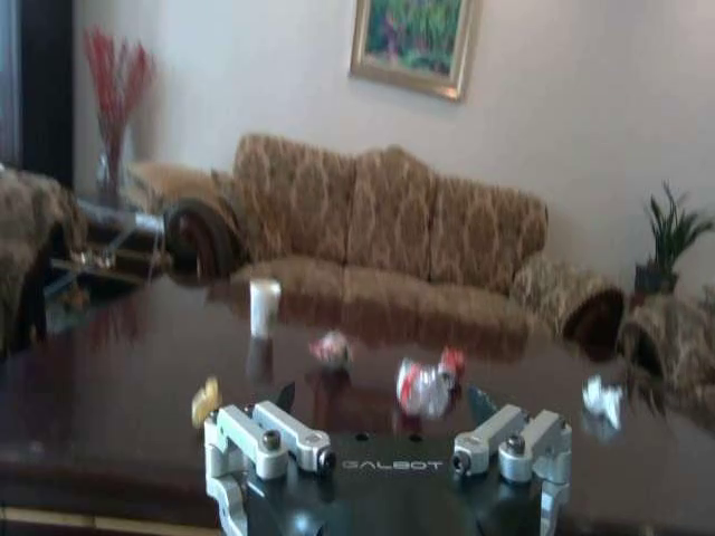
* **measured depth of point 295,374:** 0.8 meters
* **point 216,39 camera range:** 2.5 meters
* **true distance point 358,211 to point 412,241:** 0.4 meters
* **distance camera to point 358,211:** 2.3 meters
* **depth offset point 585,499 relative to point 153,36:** -1.9 meters
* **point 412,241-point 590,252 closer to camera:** point 412,241
